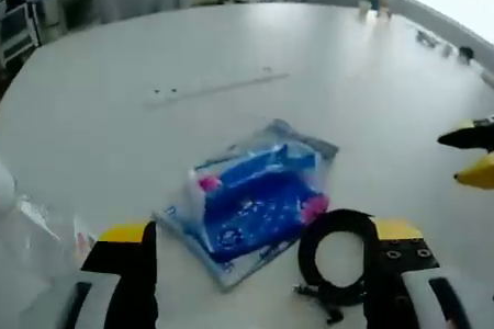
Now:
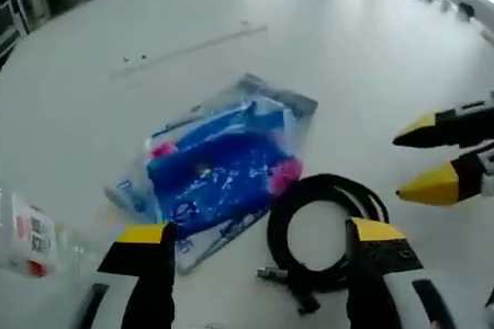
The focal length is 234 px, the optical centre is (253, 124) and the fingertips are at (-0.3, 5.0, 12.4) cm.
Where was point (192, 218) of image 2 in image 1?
[237, 243]
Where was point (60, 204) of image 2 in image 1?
[104, 222]
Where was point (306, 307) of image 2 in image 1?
[333, 317]
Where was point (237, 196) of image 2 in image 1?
[275, 226]
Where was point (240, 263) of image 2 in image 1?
[276, 282]
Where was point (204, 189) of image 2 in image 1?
[247, 218]
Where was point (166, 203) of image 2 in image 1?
[213, 229]
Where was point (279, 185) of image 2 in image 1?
[309, 217]
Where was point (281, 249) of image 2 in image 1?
[310, 270]
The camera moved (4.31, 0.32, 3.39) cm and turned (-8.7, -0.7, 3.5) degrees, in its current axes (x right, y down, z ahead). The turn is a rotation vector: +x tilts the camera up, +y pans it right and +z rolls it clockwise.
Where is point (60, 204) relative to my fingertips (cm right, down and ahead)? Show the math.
Same point in image 1: (104, 222)
Lens distortion: too large to triangulate
Depth by eye ≈ 18.6 cm
Right of the camera ≈ -21.9 cm
Down from the camera ≈ 9.1 cm
Offset = (right, down, depth) − fingertips = (-21.9, 9.1, 18.6) − (-0.3, 5.0, 12.4) = (-21.6, 4.1, 6.2) cm
Would closing now pinch that exact spot? no
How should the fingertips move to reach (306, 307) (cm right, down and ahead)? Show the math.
Same point in image 1: (333, 317)
Lens distortion: too large to triangulate
Depth by eye ≈ 13.6 cm
Right of the camera ≈ 4.1 cm
Down from the camera ≈ 14.2 cm
Offset = (right, down, depth) − fingertips = (4.1, 14.2, 13.6) − (-0.3, 5.0, 12.4) = (4.4, 9.2, 1.2) cm
Would closing now pinch that exact spot? no
